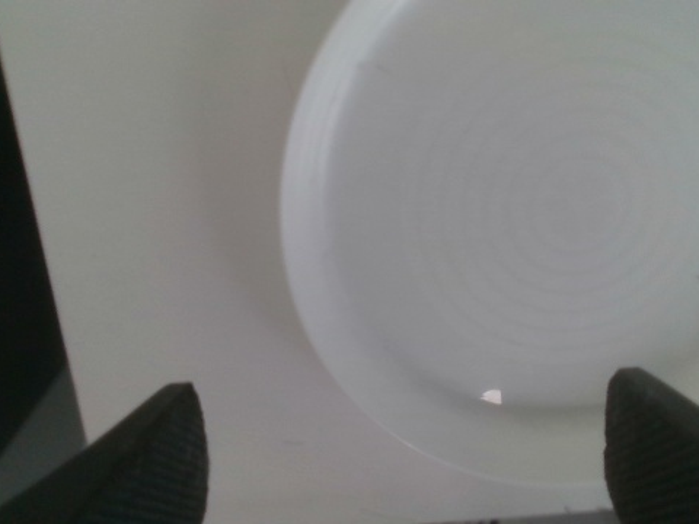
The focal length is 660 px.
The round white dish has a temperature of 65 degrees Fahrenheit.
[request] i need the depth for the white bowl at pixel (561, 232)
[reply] roughly 21.0 centimetres
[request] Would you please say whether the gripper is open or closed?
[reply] The gripper is open, with its two dark fingers spread apart.
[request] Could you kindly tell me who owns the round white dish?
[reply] I can't tell from the photo.
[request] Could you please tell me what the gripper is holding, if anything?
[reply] The gripper doesn't appear to be holding anything.
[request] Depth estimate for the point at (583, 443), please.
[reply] roughly 23.1 centimetres
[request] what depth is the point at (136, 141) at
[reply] roughly 20.7 centimetres
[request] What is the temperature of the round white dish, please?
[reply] The round white dish is at 65 degrees Fahrenheit.
